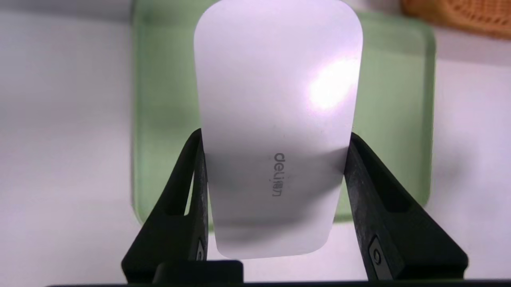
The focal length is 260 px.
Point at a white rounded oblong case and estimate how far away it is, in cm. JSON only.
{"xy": [275, 119], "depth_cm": 11.6}
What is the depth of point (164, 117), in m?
0.28
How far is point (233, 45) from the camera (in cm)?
10.2
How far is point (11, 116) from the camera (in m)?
0.25
